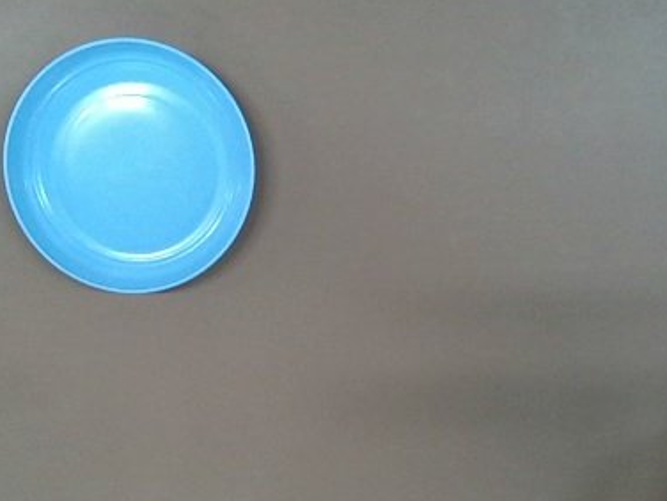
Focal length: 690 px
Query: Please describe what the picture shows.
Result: The picture shows a round, light blue plate resting on a plain greyish-brown surface, viewed from above.
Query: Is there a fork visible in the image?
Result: No, there is no fork.
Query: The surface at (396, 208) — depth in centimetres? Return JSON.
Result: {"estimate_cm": 57.7}
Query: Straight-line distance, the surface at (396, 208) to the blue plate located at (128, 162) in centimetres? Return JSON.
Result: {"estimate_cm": 22.2}
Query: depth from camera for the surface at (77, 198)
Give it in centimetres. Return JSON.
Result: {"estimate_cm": 54.4}
